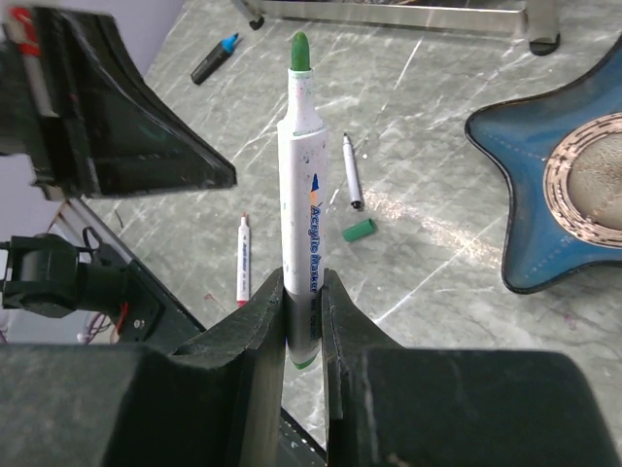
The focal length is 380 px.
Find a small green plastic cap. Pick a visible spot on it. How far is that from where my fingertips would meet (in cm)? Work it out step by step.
Where the fingertips would meet: at (304, 279), depth ≈ 14.9 cm
Small green plastic cap: at (358, 230), depth ≈ 36.9 cm
Forward = object depth - fingertip depth = 36.9 - 14.9 = 22.0 cm
Right of the fingertips ≈ 4.4 cm
Down from the fingertips ≈ -2.0 cm
Total distance = √(forward² + right² + down²) = √(22.0² + 4.4² + (-2.0)²) = 22.5 cm
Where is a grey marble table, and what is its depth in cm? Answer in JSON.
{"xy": [418, 146], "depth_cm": 36.5}
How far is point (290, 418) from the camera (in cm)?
36.0
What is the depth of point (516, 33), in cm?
33.3
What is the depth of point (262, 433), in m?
0.08
